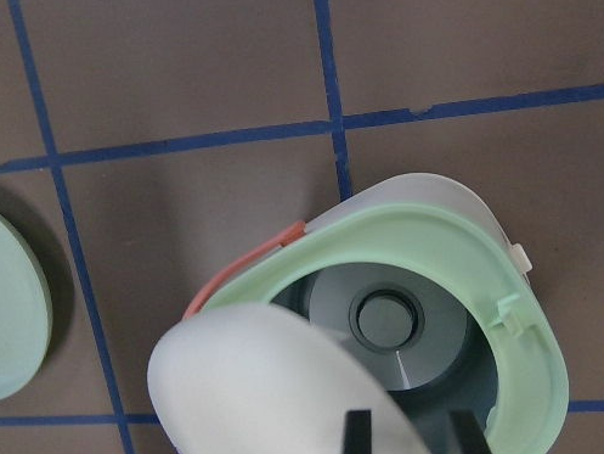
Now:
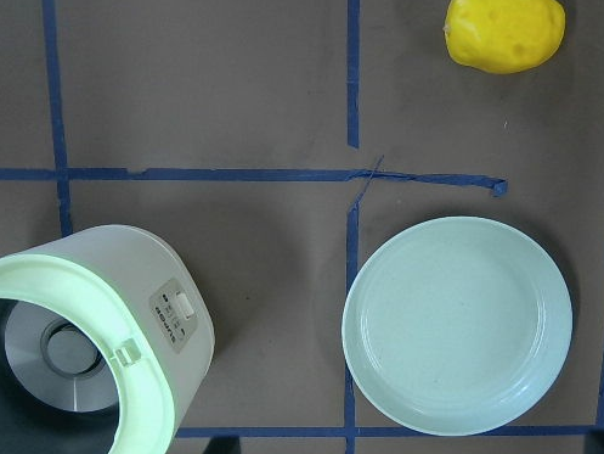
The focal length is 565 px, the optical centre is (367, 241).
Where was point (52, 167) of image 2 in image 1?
[326, 117]
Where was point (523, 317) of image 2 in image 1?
out of view
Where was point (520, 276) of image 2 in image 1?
out of view
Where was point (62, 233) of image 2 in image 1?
[341, 193]
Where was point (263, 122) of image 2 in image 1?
[574, 27]
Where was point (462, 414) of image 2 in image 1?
out of view
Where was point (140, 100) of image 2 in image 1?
[422, 23]
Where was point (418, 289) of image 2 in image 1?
out of view
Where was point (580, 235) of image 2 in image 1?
out of view
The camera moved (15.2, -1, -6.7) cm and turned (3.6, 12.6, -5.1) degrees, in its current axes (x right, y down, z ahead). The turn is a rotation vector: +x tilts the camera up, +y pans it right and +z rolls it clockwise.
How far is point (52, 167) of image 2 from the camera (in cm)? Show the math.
Match in image 1: (326, 117)
Lens distortion: small
Corrected for the turn = (326, 117) rotated by (-3.6, -12.6, 5.1) degrees = (209, 141)
Parallax in x = 209 - 52 = 157 px
Pixels from centre = 209 - 367 = -158 px
Depth = (focal length × move right - pixels from centre × move ahead) / parallax = (565 × 15.2 - (-158) × (-6.7)) / 157 = (8588 - 1058.6) / 157 = 7529.4 / 157 = 48.0 cm
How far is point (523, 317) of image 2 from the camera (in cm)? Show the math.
Match in image 1: out of view, so can't triangulate
Depth ≈ 51.4 cm
